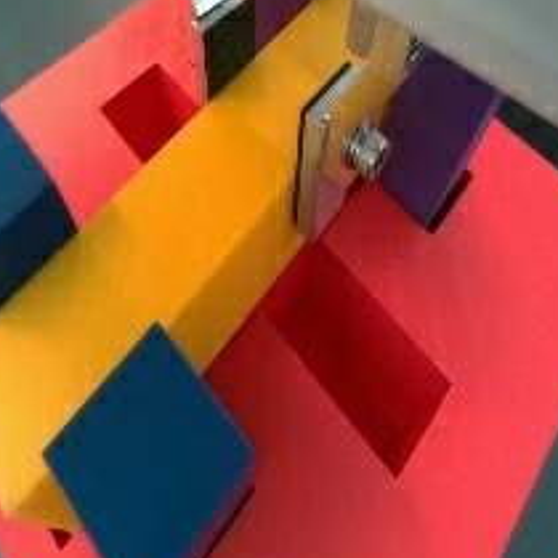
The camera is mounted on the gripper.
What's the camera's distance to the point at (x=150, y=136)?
215 mm.
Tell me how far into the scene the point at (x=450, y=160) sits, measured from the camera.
148 mm.
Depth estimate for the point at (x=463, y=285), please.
166 mm.
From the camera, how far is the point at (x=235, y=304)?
130 mm.
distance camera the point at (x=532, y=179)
188 mm.
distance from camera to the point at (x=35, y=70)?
252 mm.
